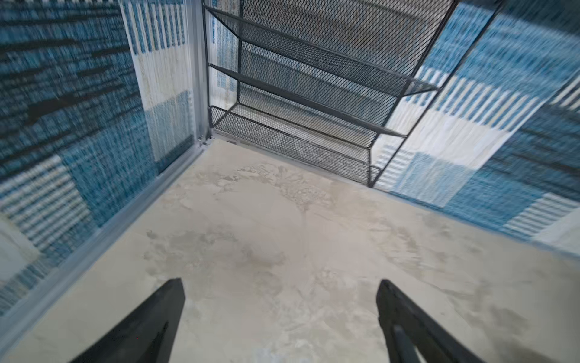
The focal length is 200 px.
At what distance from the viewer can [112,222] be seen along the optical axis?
0.351 meters

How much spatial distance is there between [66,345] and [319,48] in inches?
20.27

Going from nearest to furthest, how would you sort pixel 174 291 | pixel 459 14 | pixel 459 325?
1. pixel 174 291
2. pixel 459 325
3. pixel 459 14

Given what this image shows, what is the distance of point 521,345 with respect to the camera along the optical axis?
0.971 ft

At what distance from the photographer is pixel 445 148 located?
1.423ft

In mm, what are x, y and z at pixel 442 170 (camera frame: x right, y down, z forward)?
(371, -11, 459)

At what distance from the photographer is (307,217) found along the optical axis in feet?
1.270

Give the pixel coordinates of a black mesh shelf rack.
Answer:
(307, 103)

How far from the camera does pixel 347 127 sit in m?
0.440

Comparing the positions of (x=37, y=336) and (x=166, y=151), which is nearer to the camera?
(x=37, y=336)

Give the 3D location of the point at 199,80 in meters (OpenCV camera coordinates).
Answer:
(-0.180, -0.203, 0.465)

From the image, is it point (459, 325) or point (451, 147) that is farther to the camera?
point (451, 147)

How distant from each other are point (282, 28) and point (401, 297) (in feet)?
1.398

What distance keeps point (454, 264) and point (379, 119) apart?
0.945ft

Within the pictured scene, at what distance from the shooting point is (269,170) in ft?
1.539

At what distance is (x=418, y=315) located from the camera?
0.070 meters

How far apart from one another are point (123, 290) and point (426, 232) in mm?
526

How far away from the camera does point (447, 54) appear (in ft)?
1.148
